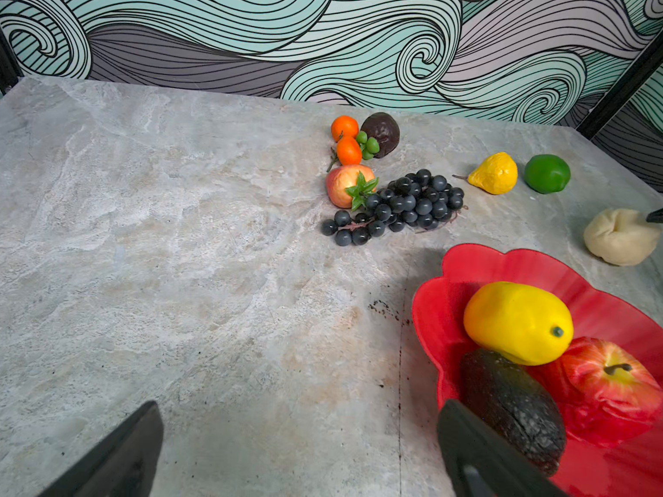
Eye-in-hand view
To bring the red flower-shaped fruit bowl @ (474, 265) to the red apple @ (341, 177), is the motion to the right or to the left in the image?
=> Left.
Relative to the dark avocado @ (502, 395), is the red apple on the left or the right in the image?
=> Left.
With the yellow lemon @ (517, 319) as the fixed target, is the red apple moved down or up in the image?
=> Down.
The red apple doesn't move. Which way, right or left, does the yellow lemon need to travel in the image to reach it?
=> Left.
With respect to the image's vertical axis, is the dark avocado displaced down or up from the red apple?
=> Down.
Looking at the dark avocado, would the red apple have to come closer to the camera or go farther from it to end up there?
=> Closer.
